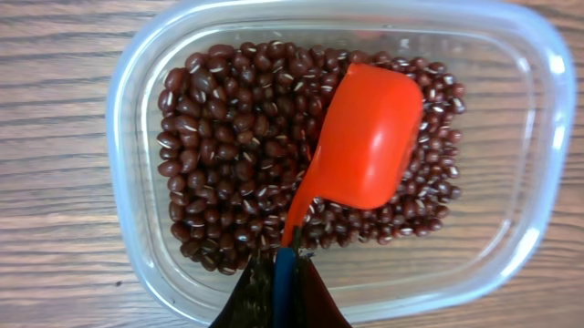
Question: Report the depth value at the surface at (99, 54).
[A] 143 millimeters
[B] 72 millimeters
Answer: [A]

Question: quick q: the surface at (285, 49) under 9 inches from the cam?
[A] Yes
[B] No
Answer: [A]

